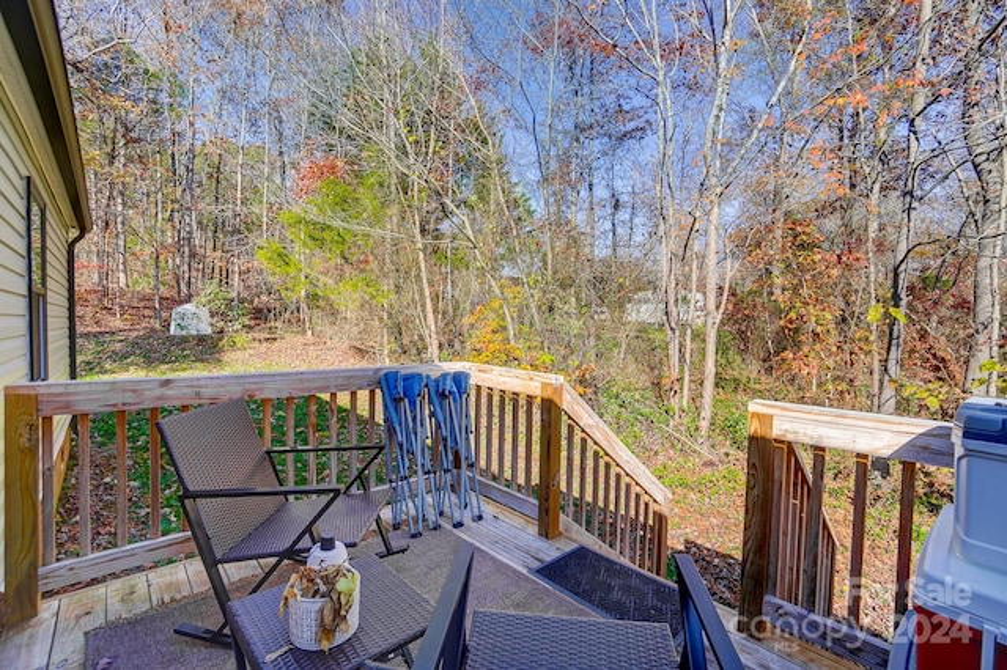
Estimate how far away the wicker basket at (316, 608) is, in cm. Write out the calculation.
Endpoints: (323, 567), (323, 652)
Physical size ≈ 23.3 cm
Size in the image = 652 - 567 = 85 px
Focal length ≈ 510 px
Depth = focal length · physical size / size in the image = 510 · 23.3 / 85 = 139.8 cm
